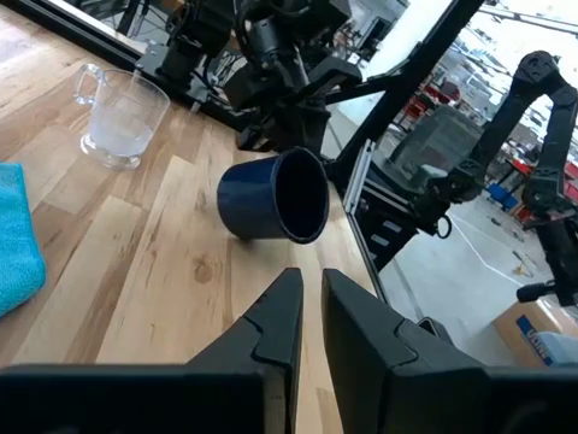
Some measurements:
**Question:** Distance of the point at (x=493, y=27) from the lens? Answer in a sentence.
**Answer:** The z-distance from the camera to the point at (x=493, y=27) is 4735 mm.

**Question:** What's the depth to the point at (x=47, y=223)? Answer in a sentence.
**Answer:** The distance between the lens and the point at (x=47, y=223) is 316 mm.

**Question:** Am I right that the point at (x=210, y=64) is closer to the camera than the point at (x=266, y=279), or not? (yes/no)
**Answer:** no

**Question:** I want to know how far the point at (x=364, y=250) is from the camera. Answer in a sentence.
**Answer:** From where the picture was taken, the point at (x=364, y=250) is about 636 mm away.

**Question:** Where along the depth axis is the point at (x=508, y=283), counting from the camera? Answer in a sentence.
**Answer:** The estimated depth of the point at (x=508, y=283) from the camera is 3866 mm.

